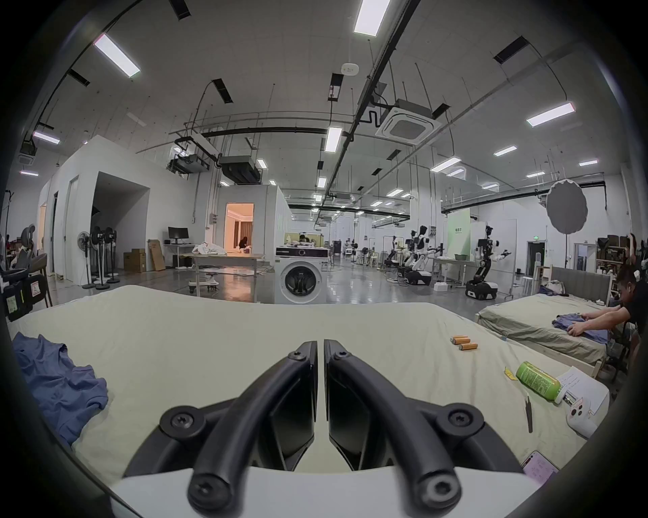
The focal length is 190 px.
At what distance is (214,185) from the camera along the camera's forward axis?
5.970 metres

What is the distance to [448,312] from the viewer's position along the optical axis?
857mm

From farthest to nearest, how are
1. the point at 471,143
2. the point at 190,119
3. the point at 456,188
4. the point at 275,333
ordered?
1. the point at 456,188
2. the point at 471,143
3. the point at 190,119
4. the point at 275,333

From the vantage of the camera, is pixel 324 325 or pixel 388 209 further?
pixel 388 209

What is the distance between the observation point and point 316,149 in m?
7.510

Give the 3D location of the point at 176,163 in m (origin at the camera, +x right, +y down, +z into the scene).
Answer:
(-4.793, -3.110, 4.485)

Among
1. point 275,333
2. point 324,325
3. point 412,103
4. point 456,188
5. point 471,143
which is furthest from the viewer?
point 456,188

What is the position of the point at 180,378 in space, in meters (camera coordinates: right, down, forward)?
(-0.331, 0.274, 0.301)

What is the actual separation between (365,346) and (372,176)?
30.941 ft

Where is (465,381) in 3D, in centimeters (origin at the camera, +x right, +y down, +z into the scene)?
(35.0, 30.3, 32.4)

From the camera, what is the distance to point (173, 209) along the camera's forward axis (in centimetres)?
486.4

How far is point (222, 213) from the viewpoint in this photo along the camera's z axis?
6561 millimetres

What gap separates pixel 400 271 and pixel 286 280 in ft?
14.840

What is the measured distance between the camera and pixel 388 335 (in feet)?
2.109

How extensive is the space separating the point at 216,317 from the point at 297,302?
1.434 m

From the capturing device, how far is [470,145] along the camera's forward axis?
508.1 centimetres

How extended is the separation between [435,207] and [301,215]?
5622 mm

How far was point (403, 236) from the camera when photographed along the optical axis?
8157mm

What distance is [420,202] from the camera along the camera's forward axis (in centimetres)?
645.7

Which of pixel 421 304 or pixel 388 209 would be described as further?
pixel 388 209

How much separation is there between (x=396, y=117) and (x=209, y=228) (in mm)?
6579

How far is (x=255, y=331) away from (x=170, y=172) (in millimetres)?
6684

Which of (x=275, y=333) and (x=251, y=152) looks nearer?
(x=275, y=333)
